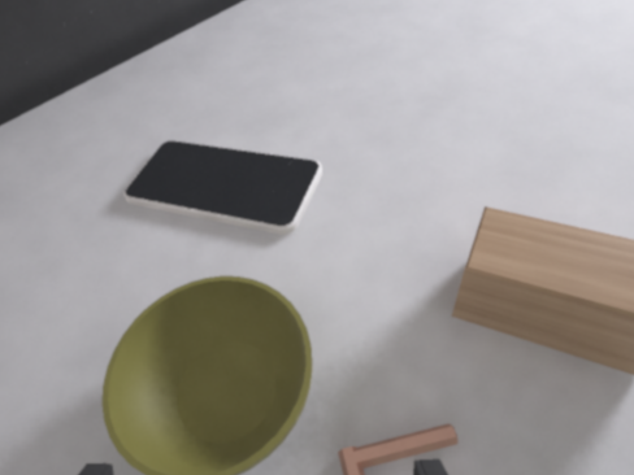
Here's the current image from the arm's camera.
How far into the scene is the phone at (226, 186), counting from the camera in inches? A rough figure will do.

Maybe 13 in.

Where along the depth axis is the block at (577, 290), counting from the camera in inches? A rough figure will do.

I'd say 8 in.

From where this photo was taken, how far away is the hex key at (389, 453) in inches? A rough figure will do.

8 in.

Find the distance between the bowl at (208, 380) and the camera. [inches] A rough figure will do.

Maybe 9 in.

